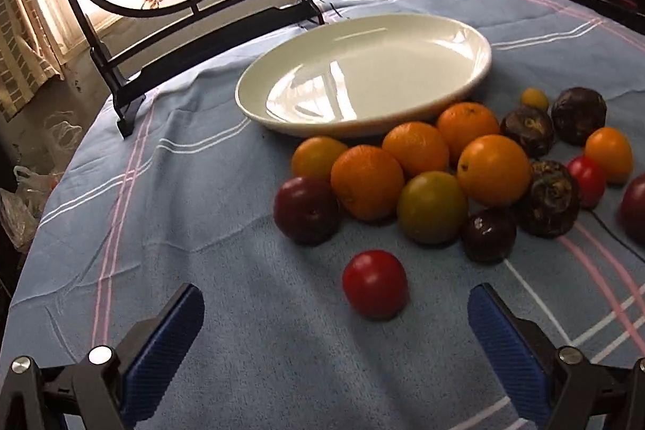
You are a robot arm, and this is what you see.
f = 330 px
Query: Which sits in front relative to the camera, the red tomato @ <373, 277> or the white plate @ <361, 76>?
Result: red tomato
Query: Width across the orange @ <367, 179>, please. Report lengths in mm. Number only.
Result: 39
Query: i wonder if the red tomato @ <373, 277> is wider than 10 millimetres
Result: Yes.
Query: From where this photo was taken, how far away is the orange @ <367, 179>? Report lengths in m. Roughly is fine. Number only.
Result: 0.18
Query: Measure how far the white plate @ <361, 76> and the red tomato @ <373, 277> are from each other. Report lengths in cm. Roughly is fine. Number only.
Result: 24
